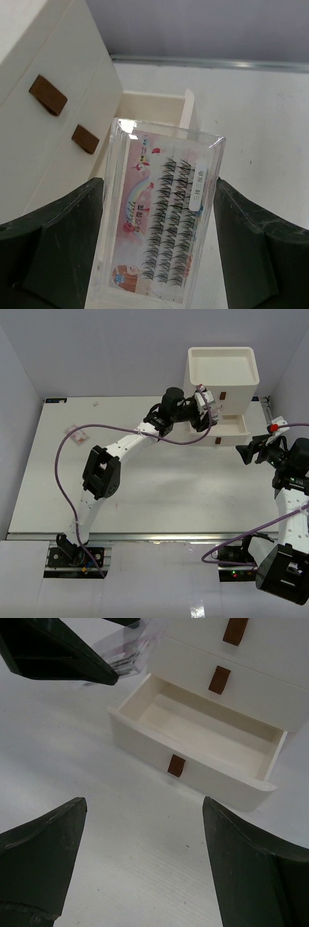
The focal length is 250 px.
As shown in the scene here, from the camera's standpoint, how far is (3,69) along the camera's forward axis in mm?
198

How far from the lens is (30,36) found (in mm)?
216

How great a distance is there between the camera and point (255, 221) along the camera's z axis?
82 mm

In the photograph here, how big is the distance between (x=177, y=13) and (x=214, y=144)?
43.0 cm

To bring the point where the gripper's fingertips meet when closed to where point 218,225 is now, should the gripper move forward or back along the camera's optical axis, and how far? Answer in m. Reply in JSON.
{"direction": "back", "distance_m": 0.021}

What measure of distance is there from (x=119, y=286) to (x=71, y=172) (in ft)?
0.57

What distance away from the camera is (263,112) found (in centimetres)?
41.3

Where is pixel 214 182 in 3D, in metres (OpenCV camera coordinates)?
(0.034, 0.016, 0.142)

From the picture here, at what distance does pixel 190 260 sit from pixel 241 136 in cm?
30.0

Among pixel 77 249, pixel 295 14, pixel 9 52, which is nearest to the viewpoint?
pixel 77 249

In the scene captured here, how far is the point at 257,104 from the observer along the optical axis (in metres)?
0.42

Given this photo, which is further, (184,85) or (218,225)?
(184,85)

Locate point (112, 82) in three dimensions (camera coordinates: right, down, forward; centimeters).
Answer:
(-5.9, -10.1, 36.2)

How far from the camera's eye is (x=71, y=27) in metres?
0.26

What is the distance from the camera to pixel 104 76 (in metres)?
0.34

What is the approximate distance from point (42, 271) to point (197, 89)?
435mm

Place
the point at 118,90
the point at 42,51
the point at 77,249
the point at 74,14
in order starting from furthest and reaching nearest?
the point at 118,90 → the point at 74,14 → the point at 42,51 → the point at 77,249

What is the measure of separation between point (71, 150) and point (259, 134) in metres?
0.28

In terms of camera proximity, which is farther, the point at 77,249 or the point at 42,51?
the point at 42,51

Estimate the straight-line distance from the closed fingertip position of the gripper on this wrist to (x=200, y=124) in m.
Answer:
0.30

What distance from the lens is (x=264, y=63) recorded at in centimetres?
47.5

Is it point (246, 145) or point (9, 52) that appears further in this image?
point (246, 145)

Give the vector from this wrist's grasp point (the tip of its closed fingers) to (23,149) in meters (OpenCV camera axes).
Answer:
(-0.118, -0.023, 0.078)

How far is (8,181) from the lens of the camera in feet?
0.72

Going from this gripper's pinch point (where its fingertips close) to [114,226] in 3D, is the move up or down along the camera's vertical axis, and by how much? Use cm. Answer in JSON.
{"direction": "down", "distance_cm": 2.3}

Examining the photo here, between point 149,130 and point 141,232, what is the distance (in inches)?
2.29

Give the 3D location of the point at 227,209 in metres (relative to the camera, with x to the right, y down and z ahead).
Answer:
(0.032, 0.024, 0.109)
